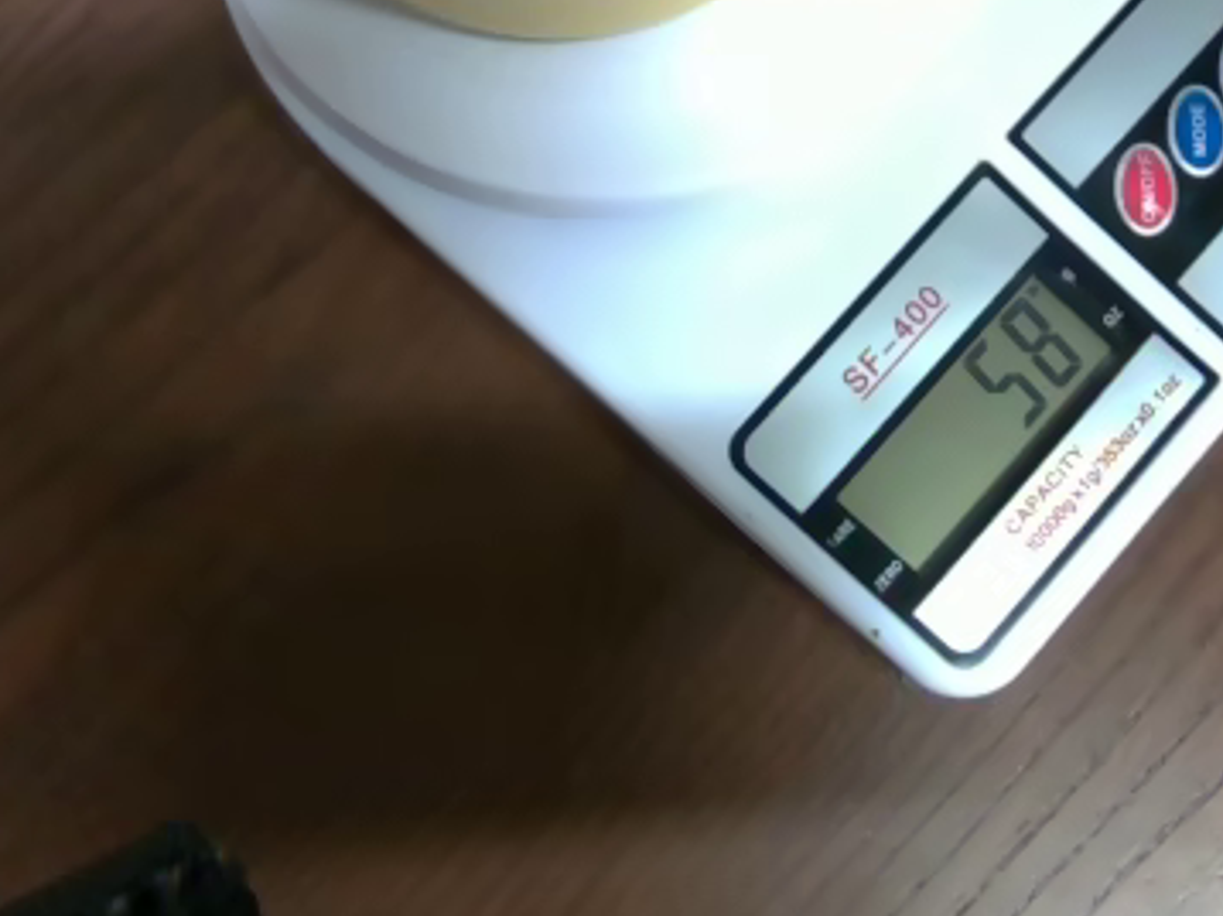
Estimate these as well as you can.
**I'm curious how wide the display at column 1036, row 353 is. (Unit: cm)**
Around 1.9 centimeters, I'd say.

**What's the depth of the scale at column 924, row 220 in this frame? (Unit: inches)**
7.4 inches.

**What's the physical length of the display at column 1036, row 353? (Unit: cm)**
5.2 centimeters or so.

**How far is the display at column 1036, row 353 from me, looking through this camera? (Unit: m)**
Roughly 0.188 meters from the viewpoint.

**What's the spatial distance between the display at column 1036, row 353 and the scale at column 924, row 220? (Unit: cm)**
They're about 2.9 centimeters apart.

